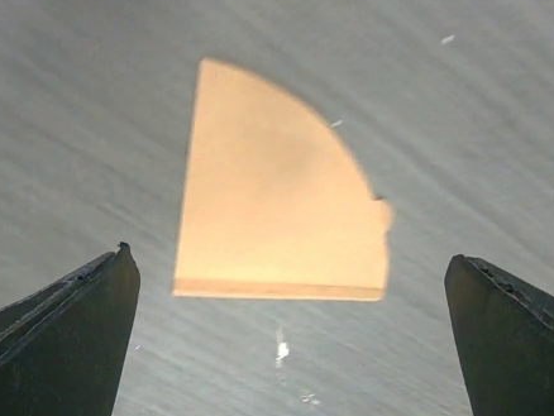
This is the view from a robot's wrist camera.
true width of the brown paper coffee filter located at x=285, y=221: 0.098 meters
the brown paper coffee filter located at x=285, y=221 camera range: 0.285 meters
